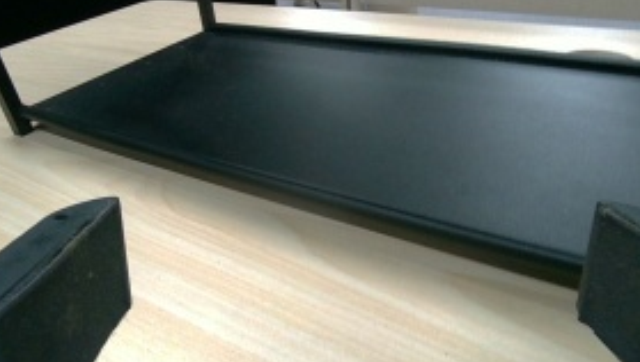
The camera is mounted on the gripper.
Q: the depth at the spot at 411,5, in m? Use a full sentence.
A: The range from the camera to the spot at 411,5 is 1.540 metres.
Q: i need the depth for the spot at 572,175
[m] Use a full sentence.
A: In this image, the depth of the spot at 572,175 is roughly 0.269 metres.
Q: Is the spot at 501,353 more in the foreground than the spot at 604,69?
A: Yes.
Q: What distance separates the spot at 274,223 from the camera, in m? Use a full sentence.
A: Measured from the camera, the spot at 274,223 is 0.262 metres away.
Q: Estimate how far from the lens the spot at 542,232 is. [m] Use a full sentence.
A: Measured from the camera, the spot at 542,232 is 0.231 metres away.
Q: Estimate the distance from the camera to the spot at 150,260. [m] Use a full sentence.
A: The spot at 150,260 sits 0.244 metres from the camera.
Q: how far is the spot at 150,260 from the spot at 604,69 in real life
[m] Use a full sentence.
A: The distance from the spot at 604,69 to the spot at 150,260 is 0.353 metres.
